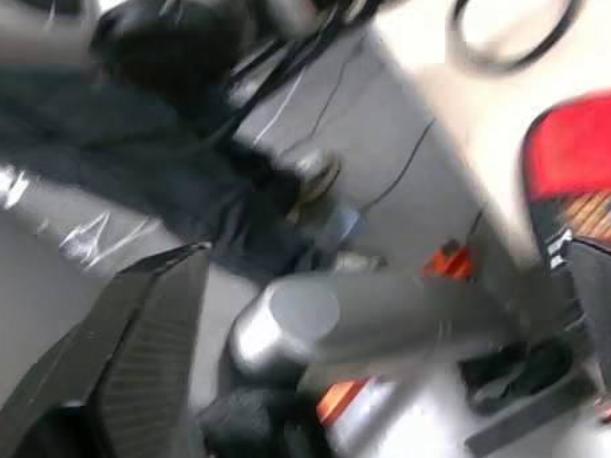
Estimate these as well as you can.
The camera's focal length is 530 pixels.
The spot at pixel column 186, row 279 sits 96 millimeters from the camera.
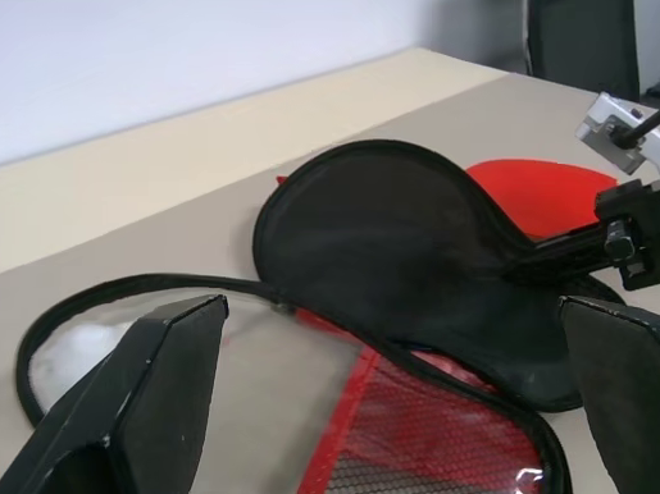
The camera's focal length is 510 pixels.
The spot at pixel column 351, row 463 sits 243 millimeters from the camera.
